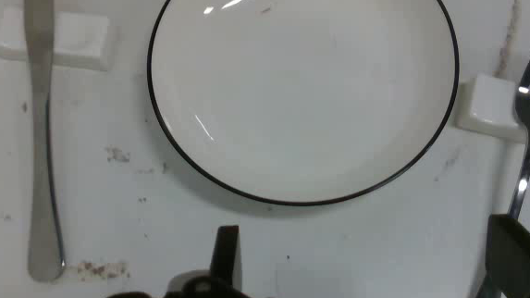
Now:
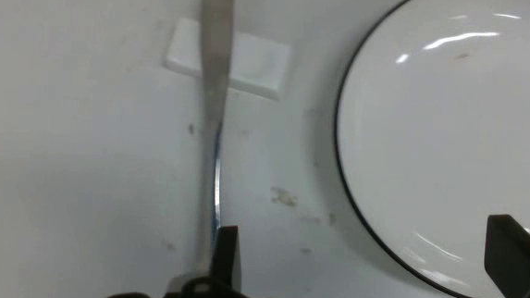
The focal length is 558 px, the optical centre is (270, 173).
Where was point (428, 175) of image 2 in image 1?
[247, 114]
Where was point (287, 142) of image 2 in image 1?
[117, 106]
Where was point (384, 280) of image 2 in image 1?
[218, 214]
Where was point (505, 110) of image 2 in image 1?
[307, 51]
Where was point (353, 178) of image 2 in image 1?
[173, 119]
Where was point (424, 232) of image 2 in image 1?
[247, 162]
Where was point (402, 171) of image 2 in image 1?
[223, 113]
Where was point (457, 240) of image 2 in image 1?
[278, 165]
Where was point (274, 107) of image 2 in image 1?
[103, 77]
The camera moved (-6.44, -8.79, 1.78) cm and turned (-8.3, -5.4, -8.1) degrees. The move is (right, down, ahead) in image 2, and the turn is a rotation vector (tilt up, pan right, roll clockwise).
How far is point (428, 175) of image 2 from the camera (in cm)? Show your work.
Match in image 1: (247, 114)
Lens distortion: small
With the camera's turn undone = (247, 114) rotated by (8.3, 5.4, 8.1) degrees = (314, 31)
Parallax in y = 31 - 175 = -144 px
Pixels from centre = 31 - 173 = -142 px
Depth = (focal length * move down - pixels from centre * move ahead) / parallax = (558 * (-8.79) - (-142) * 1.78) / (-144) = (-4904.82 - (-252.76)) / (-144) = -4652.06 / (-144) = 32.3 cm
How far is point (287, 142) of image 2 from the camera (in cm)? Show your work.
Match in image 1: (117, 106)
Lens distortion: small
With the camera's turn undone = (117, 106) rotated by (8.3, 5.4, 8.1) degrees = (185, 7)
Parallax in y = 7 - 142 = -135 px
Pixels from centre = 7 - 173 = -166 px
Depth = (focal length * move down - pixels from centre * move ahead) / parallax = (558 * (-8.79) - (-166) * 1.78) / (-135) = (-4904.82 - (-295.48)) / (-135) = -4609.34 / (-135) = 34.1 cm
